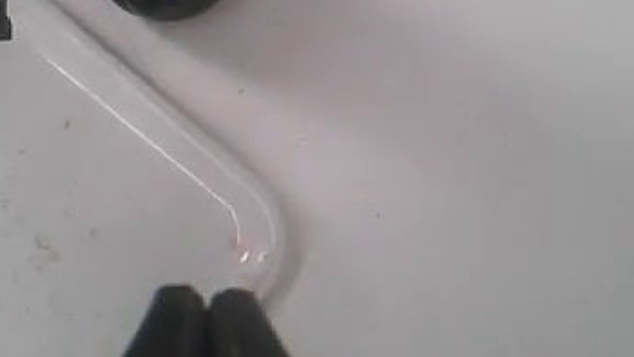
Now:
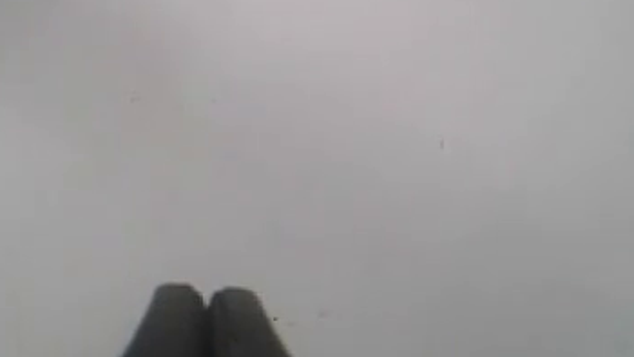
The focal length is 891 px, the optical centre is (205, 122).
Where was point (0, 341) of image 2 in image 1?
out of view
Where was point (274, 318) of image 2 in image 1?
out of view
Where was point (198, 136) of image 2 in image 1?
[568, 163]
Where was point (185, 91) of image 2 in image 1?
[548, 124]
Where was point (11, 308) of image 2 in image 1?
[420, 326]
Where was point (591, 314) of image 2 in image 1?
out of view
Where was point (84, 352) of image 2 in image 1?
out of view
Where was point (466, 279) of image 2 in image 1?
out of view
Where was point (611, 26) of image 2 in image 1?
out of view
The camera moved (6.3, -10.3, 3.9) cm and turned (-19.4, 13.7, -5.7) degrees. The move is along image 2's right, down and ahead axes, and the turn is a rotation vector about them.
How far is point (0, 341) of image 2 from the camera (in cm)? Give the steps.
In image 1: out of view, so can't triangulate
Depth by eye ≈ 31.2 cm
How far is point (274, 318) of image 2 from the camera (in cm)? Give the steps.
In image 1: out of view, so can't triangulate
Depth by eye ≈ 33.2 cm
